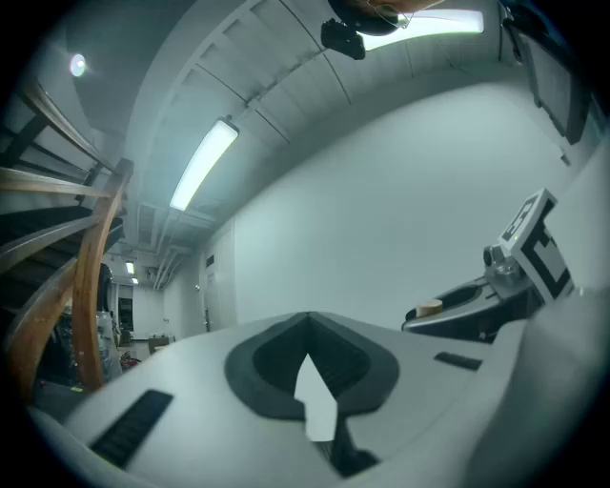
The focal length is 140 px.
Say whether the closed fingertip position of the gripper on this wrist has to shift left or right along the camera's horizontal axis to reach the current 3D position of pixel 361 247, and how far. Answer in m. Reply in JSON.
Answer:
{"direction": "right", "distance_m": 0.257}

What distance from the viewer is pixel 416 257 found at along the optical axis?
515 millimetres

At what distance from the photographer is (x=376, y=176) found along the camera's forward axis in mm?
667

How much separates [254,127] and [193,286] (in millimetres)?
1902

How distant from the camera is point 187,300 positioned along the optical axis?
163.2cm

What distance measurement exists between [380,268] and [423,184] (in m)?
0.451

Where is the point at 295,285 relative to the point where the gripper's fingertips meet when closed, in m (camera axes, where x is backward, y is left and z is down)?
(-0.678, 0.059, 0.190)

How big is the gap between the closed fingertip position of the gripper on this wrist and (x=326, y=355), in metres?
0.039

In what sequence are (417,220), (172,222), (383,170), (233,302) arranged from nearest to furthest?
(417,220) → (383,170) → (233,302) → (172,222)

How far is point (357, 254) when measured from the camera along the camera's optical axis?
650mm

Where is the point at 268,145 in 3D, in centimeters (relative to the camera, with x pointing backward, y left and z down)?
(-105.5, 30.8, -81.5)

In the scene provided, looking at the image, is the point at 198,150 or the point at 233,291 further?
the point at 233,291

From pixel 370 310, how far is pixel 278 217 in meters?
0.766

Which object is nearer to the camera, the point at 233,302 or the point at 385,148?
the point at 385,148

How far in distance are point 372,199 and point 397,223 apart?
0.173 meters

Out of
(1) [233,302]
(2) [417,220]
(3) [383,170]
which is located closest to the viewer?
(2) [417,220]

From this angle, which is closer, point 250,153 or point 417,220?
point 417,220

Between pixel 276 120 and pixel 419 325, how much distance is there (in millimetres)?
1323

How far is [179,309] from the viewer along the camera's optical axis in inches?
70.88

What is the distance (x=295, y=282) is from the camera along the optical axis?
79.2cm

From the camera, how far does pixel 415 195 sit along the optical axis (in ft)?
1.820

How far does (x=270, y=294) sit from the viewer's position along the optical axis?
0.868 meters

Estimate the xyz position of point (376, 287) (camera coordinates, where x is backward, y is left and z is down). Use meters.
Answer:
(-0.576, -0.314, 0.198)

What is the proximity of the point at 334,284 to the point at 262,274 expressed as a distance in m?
0.498

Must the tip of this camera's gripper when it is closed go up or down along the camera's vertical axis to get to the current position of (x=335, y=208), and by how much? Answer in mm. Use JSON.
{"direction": "up", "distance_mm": 238}

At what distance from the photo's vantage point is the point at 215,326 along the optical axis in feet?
3.759

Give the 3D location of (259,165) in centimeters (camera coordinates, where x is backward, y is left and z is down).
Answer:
(-119.9, 41.7, -70.9)
